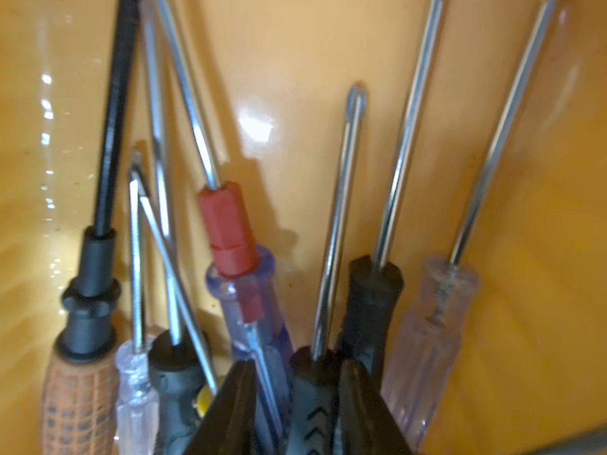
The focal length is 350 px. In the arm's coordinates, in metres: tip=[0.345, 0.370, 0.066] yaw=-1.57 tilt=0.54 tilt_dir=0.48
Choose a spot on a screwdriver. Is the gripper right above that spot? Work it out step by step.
Screwdriver: at (412, 413)
Going straight down, the gripper lands at: (308, 337)
Offset right in the picture ≈ 0.035 m
Offset up in the picture ≈ -0.021 m
Picture right, in the arm's axes = (cos(yaw), sin(yaw)) = (cos(-1.57), sin(-1.57)) = (0.001, -1.000)
Picture up, in the arm's axes = (-sin(yaw), cos(yaw)) = (1.000, 0.001)
Move = offset right × picture right + offset up × picture up = 0.035 × (0.001, -1.000) + (-0.021) × (1.000, 0.001) = (-0.021, -0.035) m
Goal = tip + move = (0.345, 0.370) + (-0.021, -0.035) = (0.324, 0.335) m
Length of the move = √((-0.021)² + (-0.035)²) = 0.041 m
Lined up (within 0.02 m)? 0.041 ≥ 0.02, so no
